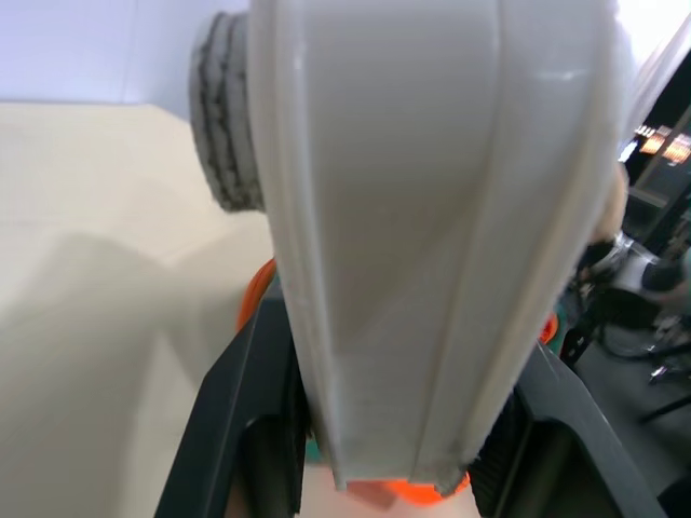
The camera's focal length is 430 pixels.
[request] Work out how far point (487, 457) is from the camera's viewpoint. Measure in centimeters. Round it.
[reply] 6 centimeters
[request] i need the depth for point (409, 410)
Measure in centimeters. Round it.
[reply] 6 centimeters
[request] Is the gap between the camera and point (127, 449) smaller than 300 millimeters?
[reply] yes
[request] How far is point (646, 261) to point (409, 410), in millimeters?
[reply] 432 millimeters
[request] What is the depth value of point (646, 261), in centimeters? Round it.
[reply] 40 centimeters
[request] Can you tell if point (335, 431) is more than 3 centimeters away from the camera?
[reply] yes
